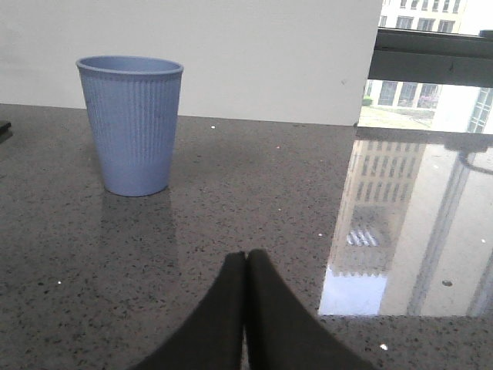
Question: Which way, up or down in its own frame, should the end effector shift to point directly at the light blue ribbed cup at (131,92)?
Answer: up

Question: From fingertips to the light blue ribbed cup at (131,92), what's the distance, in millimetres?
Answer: 205 millimetres

